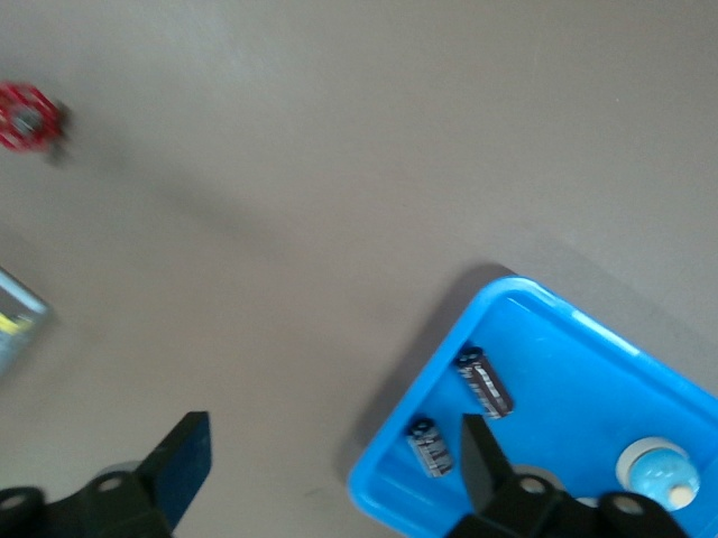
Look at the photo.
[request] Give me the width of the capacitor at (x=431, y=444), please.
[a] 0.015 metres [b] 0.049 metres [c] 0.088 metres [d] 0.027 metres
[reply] d
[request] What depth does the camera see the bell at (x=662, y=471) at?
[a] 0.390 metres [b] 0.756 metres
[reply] a
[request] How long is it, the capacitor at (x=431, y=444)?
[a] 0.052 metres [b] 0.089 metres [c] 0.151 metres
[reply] a
